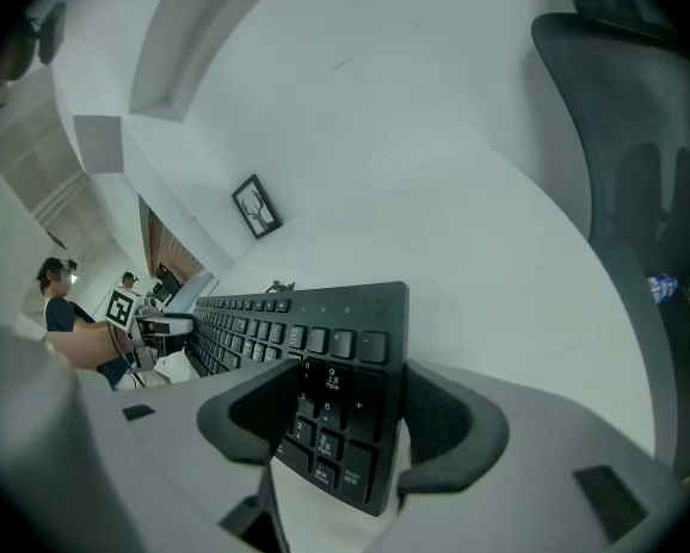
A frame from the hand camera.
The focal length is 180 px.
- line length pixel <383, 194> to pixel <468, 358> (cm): 34.5
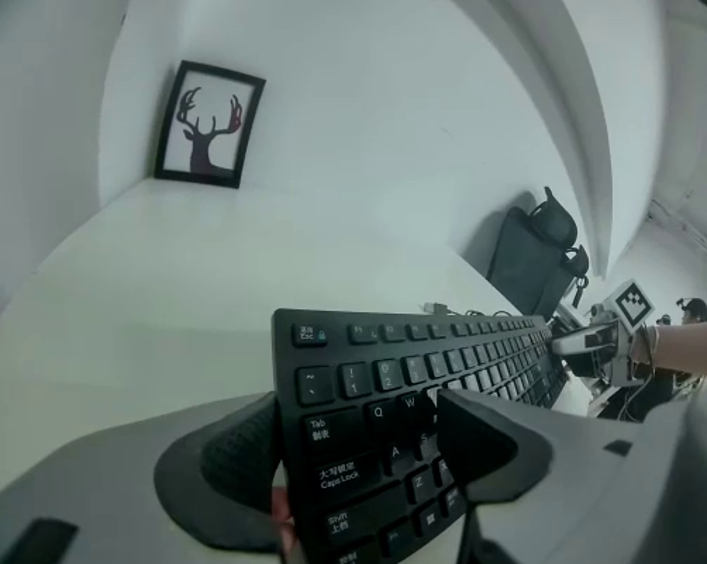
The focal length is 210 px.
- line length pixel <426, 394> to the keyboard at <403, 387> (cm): 1.5
